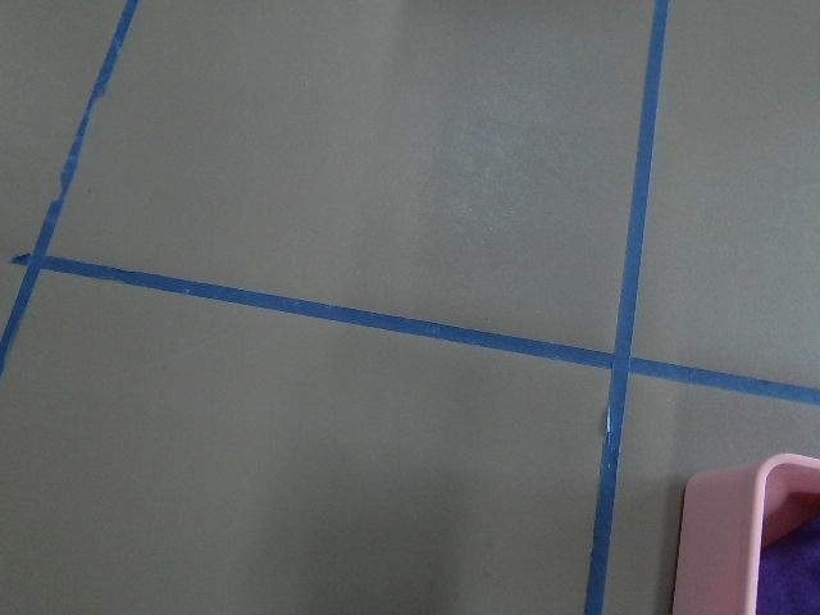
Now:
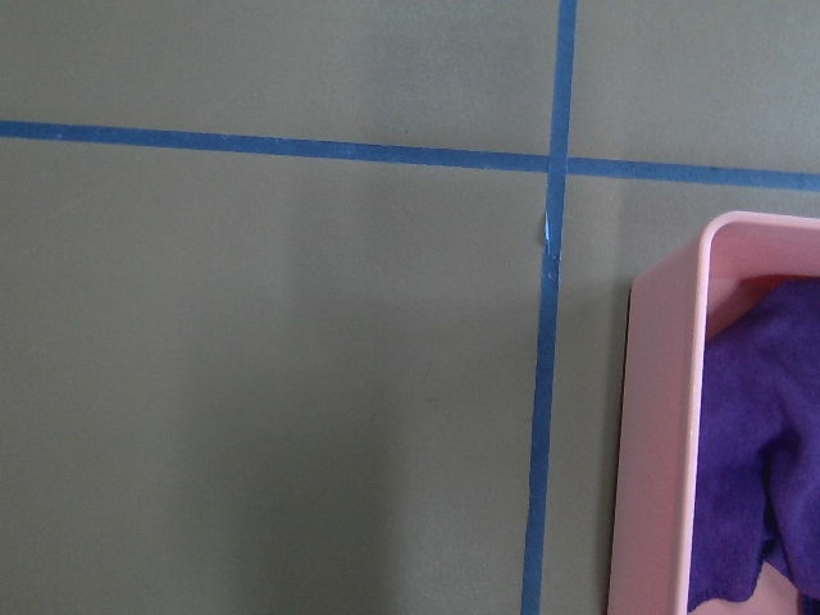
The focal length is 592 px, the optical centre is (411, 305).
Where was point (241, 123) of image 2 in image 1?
[343, 297]
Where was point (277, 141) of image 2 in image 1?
[372, 315]
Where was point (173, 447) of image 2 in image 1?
[243, 589]
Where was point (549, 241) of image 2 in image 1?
[609, 433]
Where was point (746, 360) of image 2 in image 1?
[796, 576]
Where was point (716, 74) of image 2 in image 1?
[770, 297]
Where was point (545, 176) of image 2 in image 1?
[608, 372]
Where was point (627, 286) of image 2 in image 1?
[681, 485]
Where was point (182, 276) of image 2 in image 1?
[274, 426]
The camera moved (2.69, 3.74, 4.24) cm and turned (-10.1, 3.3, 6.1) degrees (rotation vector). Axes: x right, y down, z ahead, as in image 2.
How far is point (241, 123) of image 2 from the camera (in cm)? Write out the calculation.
Match in image 1: (343, 297)
Lens distortion: small
Without the rotation = (343, 297) rotated by (10.1, -3.3, -6.1) degrees = (301, 200)
Parallax in y = 200 - 123 = 77 px
Pixels from centre = 200 - 305 = -105 px
Depth = (focal length × move down - pixels from centre × move ahead) / parallax = (592 × 3.74 - (-105) × 4.24) / 77 = (2214.08 - (-445.2)) / 77 = 2659.28 / 77 = 34.5 cm
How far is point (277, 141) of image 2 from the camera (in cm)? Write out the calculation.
Match in image 1: (372, 315)
Lens distortion: small
Without the rotation = (372, 315) rotated by (10.1, -3.3, -6.1) degrees = (333, 216)
Parallax in y = 216 - 141 = 75 px
Pixels from centre = 216 - 305 = -89 px
Depth = (focal length × move down - pixels from centre × move ahead) / parallax = (592 × 3.74 - (-89) × 4.24) / 75 = (2214.08 - (-377.36)) / 75 = 2591.44 / 75 = 34.6 cm
